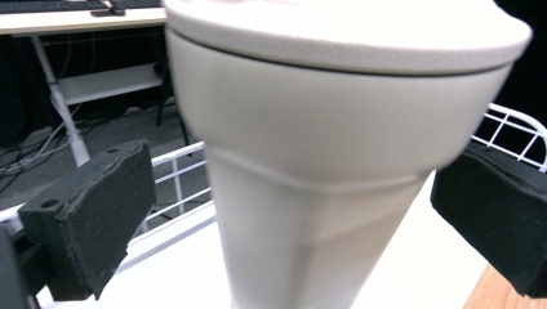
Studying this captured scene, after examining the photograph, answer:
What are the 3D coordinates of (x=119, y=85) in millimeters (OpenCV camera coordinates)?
(-919, -413, 1658)

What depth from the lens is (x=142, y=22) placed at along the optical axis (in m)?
1.24

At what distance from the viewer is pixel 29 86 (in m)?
1.52

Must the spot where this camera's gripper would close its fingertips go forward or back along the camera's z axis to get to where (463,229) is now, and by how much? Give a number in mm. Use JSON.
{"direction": "back", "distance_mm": 35}

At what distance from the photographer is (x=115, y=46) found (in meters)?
1.63

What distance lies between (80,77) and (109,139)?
0.39m

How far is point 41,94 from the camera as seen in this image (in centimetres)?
155.3

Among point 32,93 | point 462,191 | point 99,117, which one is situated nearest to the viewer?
point 462,191

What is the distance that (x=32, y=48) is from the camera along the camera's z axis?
1.40 m

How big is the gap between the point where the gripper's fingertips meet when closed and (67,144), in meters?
1.96

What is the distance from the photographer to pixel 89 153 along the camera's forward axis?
159.8 cm

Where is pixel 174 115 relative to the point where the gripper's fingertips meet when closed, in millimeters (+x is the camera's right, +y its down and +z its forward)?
(-734, -292, 1936)

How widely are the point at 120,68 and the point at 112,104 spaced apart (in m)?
0.35

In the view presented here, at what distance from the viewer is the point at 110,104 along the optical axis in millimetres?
1939

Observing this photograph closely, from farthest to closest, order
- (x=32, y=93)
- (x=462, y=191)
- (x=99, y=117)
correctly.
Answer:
(x=99, y=117), (x=32, y=93), (x=462, y=191)

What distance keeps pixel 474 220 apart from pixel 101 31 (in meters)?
1.92

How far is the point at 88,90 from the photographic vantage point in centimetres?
155.0

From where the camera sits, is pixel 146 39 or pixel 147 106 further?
pixel 147 106

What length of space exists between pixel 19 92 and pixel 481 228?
2.06 m

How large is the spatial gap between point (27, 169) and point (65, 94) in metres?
0.44

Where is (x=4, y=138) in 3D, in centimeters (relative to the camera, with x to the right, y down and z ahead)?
(-149.2, -9.1, 154.3)

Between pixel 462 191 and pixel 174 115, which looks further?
pixel 174 115

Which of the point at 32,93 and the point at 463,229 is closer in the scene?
the point at 463,229

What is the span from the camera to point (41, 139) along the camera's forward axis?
1655 mm

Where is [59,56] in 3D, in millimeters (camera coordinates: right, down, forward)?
(-1129, -523, 1466)

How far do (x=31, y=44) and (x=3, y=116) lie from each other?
44.1 cm

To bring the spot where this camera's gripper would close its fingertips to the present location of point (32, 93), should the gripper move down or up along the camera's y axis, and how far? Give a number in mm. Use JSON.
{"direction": "up", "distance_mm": 346}
